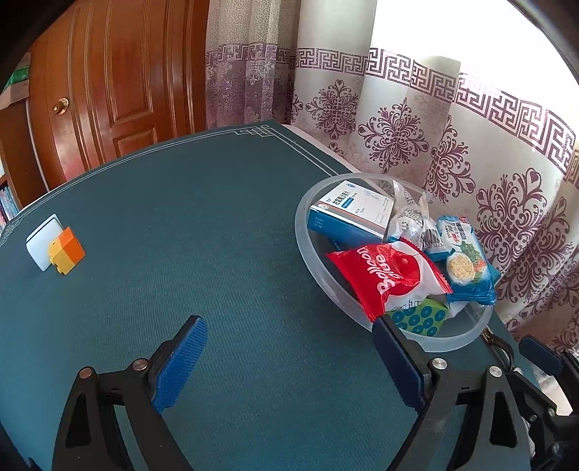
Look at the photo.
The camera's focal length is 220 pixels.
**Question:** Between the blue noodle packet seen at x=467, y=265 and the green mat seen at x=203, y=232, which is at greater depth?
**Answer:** green mat

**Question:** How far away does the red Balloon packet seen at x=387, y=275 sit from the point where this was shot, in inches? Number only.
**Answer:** 5.1

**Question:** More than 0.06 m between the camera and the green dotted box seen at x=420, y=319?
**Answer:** yep

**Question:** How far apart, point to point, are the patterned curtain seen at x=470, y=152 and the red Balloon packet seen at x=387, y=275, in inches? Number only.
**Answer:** 8.9

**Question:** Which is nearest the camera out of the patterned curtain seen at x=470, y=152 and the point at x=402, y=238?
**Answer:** point at x=402, y=238

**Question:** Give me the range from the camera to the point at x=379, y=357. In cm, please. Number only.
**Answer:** 14.8

